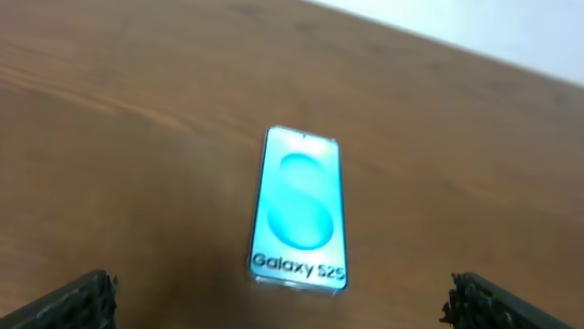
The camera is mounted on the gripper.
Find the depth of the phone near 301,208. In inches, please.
10.5 in.
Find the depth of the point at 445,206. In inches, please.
13.0 in.
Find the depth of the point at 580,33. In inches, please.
23.7 in.
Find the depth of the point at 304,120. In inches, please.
13.9 in.
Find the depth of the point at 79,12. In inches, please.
14.2 in.
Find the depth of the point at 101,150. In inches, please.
10.1 in.
